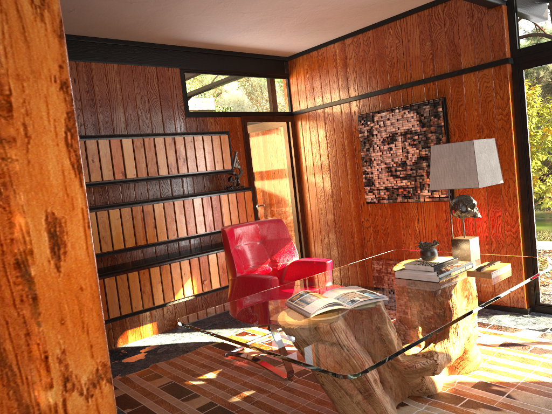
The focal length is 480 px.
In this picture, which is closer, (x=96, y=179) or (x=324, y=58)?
(x=96, y=179)

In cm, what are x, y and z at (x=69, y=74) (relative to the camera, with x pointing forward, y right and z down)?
(48, -21, -13)

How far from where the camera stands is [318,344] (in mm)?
1821

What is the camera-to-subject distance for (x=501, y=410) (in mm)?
2389

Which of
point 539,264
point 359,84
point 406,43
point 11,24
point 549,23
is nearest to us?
point 11,24

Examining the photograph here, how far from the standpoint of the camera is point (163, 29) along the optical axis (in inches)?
155

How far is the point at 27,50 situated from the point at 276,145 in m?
5.14

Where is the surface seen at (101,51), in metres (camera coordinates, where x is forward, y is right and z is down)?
(3.98, -1.46, -1.29)

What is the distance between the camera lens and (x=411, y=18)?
13.6 feet

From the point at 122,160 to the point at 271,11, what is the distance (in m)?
1.67

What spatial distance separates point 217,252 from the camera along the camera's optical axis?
14.3 feet

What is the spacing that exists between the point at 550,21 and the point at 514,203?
1332 millimetres

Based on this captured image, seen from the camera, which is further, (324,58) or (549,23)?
(324,58)

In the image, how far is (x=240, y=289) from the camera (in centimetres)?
322

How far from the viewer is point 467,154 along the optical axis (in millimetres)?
2756

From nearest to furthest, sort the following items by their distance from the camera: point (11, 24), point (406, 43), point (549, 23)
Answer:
point (11, 24)
point (549, 23)
point (406, 43)

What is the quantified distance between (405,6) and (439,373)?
118 inches

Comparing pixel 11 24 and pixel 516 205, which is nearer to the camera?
pixel 11 24

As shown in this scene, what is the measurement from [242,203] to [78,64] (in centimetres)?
182

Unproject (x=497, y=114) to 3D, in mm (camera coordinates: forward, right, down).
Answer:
(3707, 1716, -721)

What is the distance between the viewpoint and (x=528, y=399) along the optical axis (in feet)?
8.10

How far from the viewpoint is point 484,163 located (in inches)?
110

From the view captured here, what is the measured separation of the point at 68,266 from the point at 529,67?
3.89 metres
